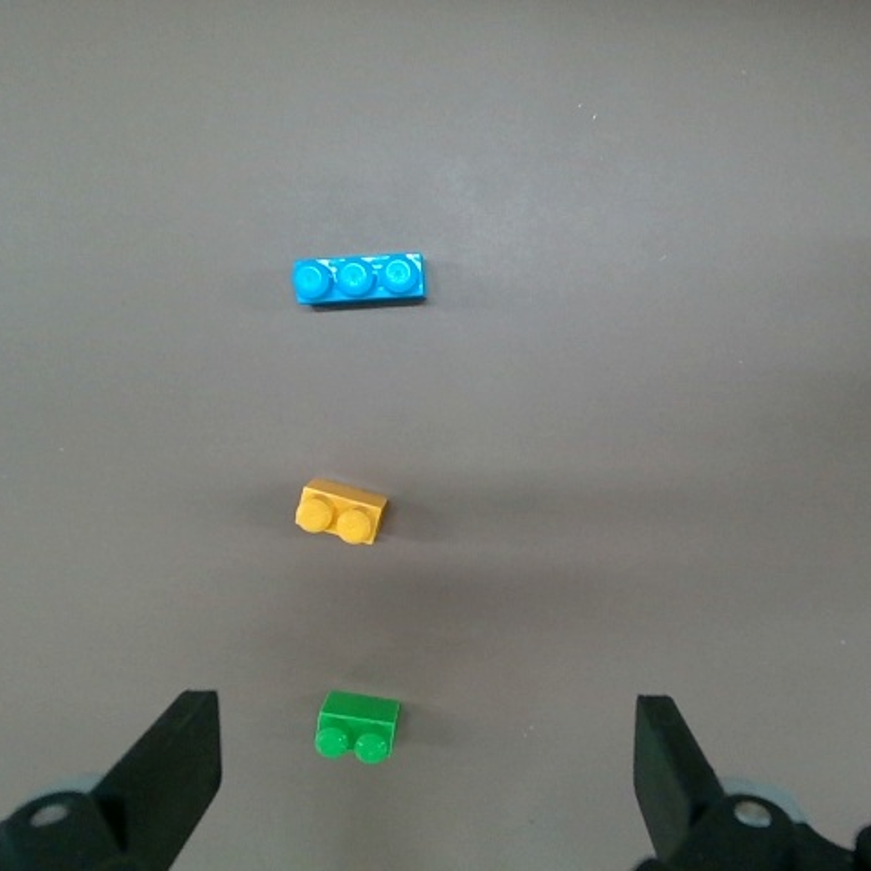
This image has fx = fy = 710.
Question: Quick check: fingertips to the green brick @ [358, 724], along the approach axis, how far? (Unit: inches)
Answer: 15 in

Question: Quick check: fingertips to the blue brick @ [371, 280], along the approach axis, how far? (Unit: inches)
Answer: 14 in

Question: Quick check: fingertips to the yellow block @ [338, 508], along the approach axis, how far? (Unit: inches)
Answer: 15 in

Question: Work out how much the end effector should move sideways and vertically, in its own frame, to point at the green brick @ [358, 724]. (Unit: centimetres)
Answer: 9 cm to the left and 20 cm down

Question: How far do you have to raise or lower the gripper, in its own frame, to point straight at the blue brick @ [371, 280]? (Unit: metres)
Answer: 0.15 m up

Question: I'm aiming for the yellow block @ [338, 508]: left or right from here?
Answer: Left

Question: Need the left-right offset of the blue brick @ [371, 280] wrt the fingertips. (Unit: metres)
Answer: 0.07 m to the left

